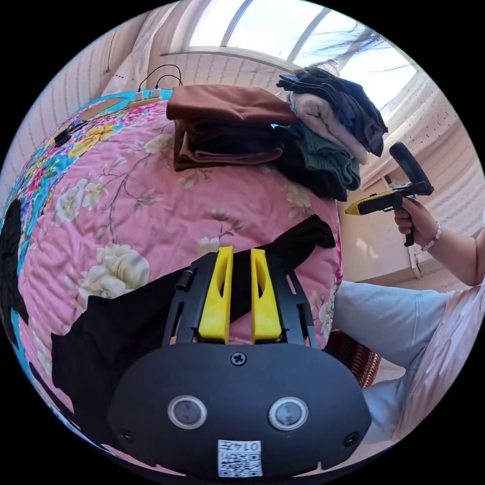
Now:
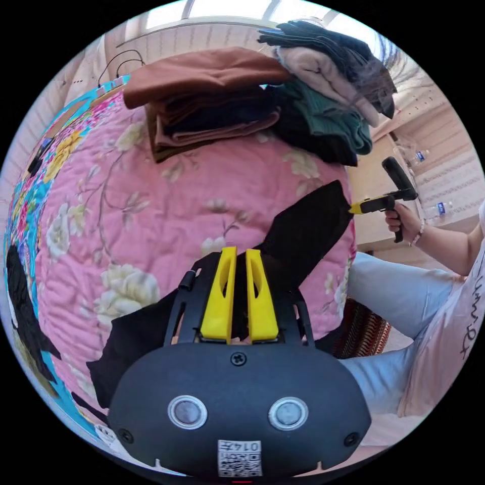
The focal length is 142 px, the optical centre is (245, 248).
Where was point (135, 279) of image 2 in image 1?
[129, 259]
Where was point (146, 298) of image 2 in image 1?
[133, 280]
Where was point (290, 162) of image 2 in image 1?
[286, 191]
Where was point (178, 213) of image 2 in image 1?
[184, 213]
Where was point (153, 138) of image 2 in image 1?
[177, 150]
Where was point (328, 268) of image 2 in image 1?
[313, 286]
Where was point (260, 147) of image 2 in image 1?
[263, 175]
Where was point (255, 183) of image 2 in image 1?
[254, 202]
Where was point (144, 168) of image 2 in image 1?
[165, 172]
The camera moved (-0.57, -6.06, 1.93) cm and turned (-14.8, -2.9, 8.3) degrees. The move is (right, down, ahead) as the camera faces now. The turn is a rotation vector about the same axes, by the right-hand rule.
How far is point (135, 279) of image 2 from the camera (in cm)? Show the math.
Same point in image 1: (129, 259)
Lens distortion: too large to triangulate
Depth ≈ 20.3 cm
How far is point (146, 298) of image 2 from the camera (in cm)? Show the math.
Same point in image 1: (133, 280)
Lens distortion: too large to triangulate
Depth ≈ 20.4 cm
